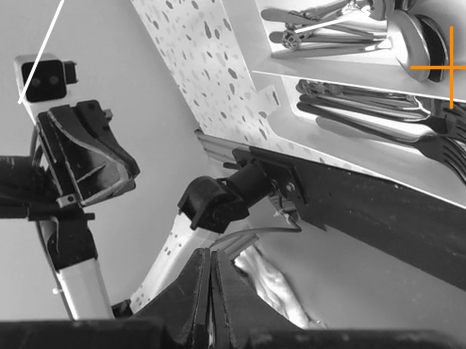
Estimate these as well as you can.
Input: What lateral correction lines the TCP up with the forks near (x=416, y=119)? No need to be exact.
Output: 6 inches to the right
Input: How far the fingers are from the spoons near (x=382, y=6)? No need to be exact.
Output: approximately 7 inches
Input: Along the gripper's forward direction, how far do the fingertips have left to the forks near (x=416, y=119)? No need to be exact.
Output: approximately 6 inches
